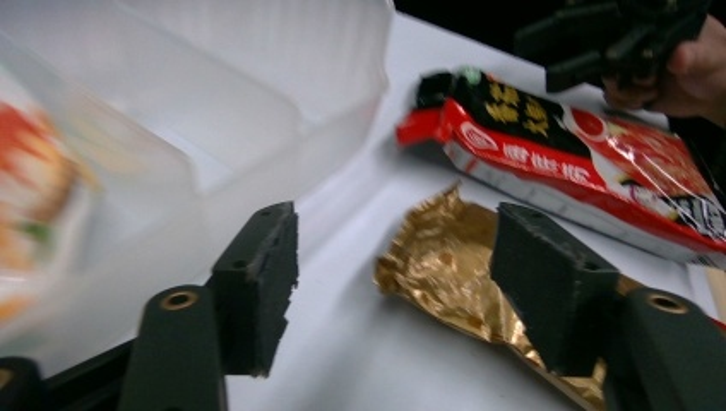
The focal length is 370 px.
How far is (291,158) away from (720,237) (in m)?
0.247

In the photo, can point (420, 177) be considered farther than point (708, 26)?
No

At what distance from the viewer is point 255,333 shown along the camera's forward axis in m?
0.069

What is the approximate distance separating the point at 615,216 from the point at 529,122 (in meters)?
0.087

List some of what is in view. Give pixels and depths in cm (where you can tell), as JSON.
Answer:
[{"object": "golden foil packet", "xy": [454, 276], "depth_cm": 16.2}, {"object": "clear plastic container", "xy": [259, 112]}]

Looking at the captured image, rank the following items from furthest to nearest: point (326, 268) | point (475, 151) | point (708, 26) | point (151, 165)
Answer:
point (708, 26) > point (475, 151) > point (326, 268) > point (151, 165)

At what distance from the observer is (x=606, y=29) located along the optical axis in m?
0.330

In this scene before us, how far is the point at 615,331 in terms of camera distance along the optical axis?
2.69 inches

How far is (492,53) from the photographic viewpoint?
0.449 metres

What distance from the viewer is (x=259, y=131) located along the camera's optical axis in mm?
175

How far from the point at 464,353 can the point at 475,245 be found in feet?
0.161

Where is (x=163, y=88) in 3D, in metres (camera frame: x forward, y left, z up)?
(0.202, 0.109, 0.064)

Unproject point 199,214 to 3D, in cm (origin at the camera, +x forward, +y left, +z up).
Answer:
(12.3, 5.4, -0.3)

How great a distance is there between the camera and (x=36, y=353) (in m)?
0.091

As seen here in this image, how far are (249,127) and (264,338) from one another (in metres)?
0.128

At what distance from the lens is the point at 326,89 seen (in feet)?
0.827

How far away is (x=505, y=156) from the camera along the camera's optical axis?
0.237m

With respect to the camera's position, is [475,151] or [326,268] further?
[475,151]
